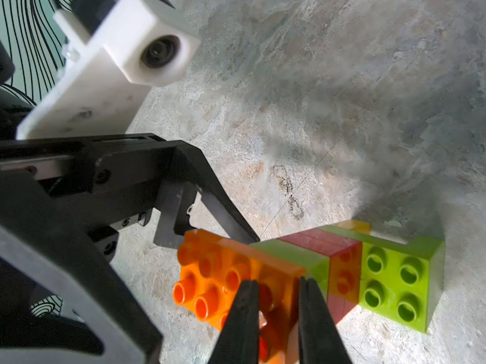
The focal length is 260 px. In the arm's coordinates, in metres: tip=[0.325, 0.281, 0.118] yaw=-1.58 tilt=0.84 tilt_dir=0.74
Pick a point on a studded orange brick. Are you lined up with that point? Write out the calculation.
Studded orange brick: pixel (216, 277)
Where the gripper would land if lowered vertically: (275, 293)
Gap right in the picture ~ -0.027 m
Gap up in the picture ~ 0.000 m
Picture right, in the arm's axes = (cos(yaw), sin(yaw)) = (cos(-1.58), sin(-1.58)) = (-0.009, -1.000)
Picture up, in the arm's axes = (-sin(yaw), cos(yaw)) = (1.000, -0.009)
Move = gap right * picture right + gap up * picture up = -0.027 * (-0.009, -1.000) + 0.000 * (1.000, -0.009) = (0.000, 0.027) m
Goal = tip + move = (0.325, 0.281) + (0.000, 0.027) = (0.325, 0.308) m
Distance to move = sqrt(0.000**2 + 0.027**2) = 0.027 m
Lined up (within 0.02 m)? 0.027 >= 0.02, so no
